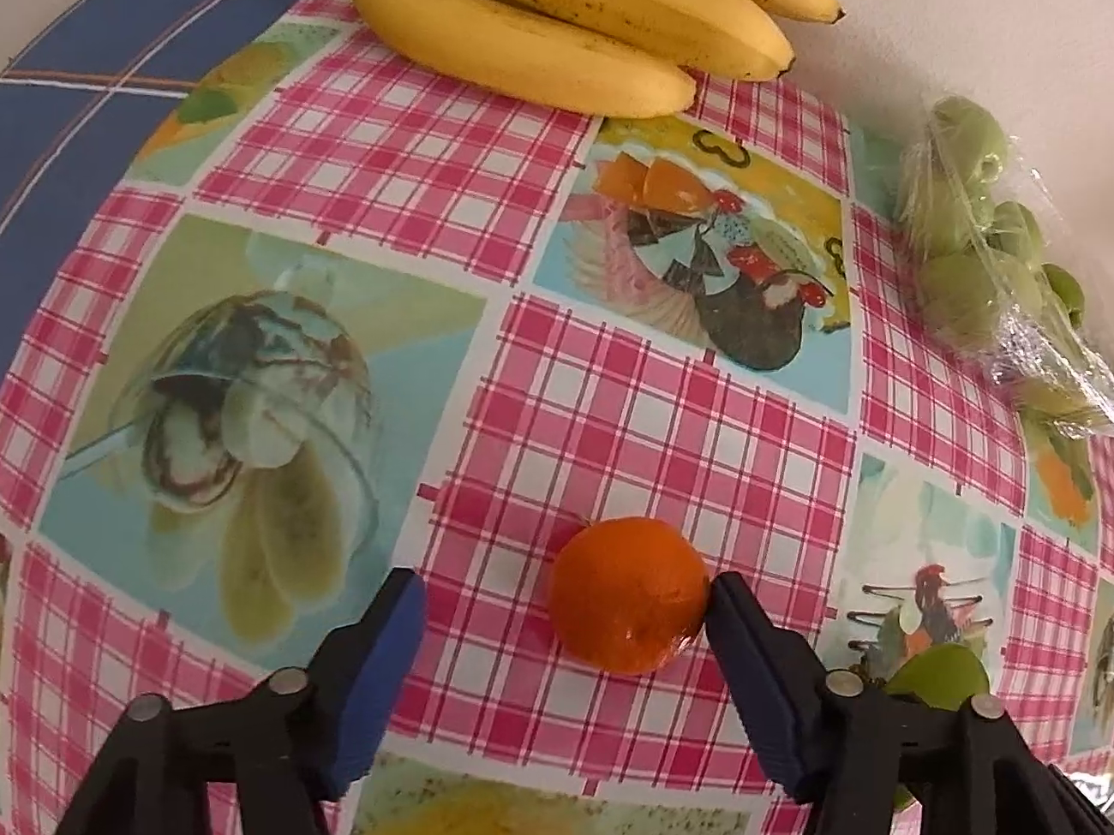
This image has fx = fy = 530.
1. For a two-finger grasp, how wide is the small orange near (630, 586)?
3.4 centimetres
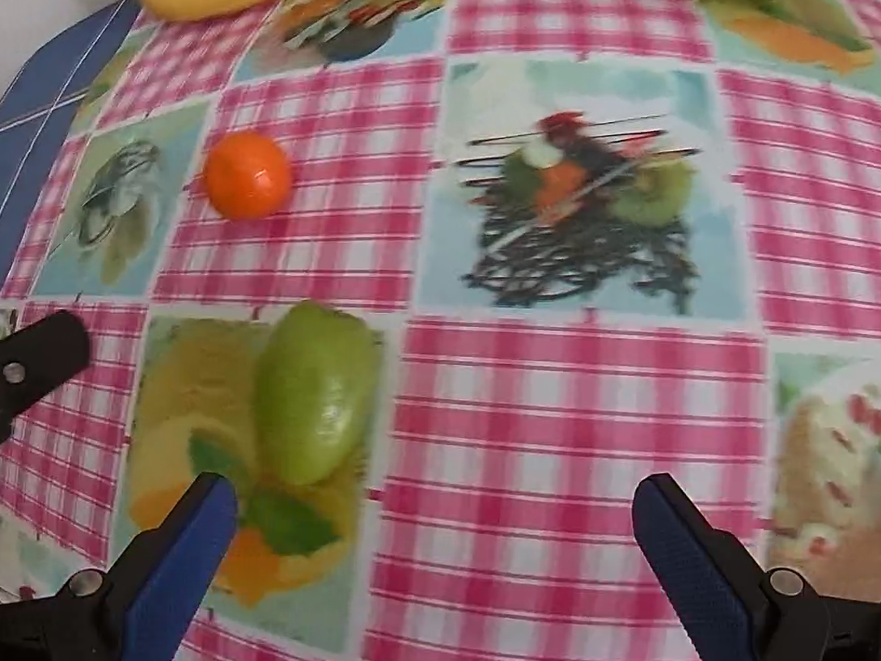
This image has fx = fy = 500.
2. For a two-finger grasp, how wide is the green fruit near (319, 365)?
3.6 centimetres
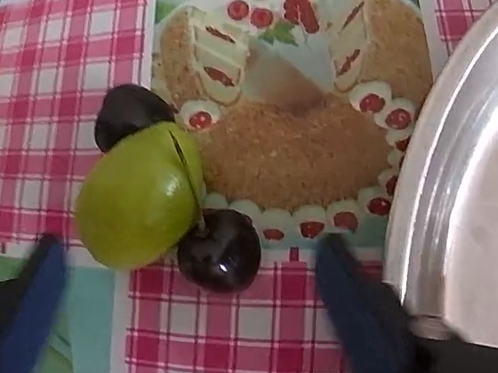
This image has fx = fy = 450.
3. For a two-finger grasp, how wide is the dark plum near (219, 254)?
2.7 centimetres
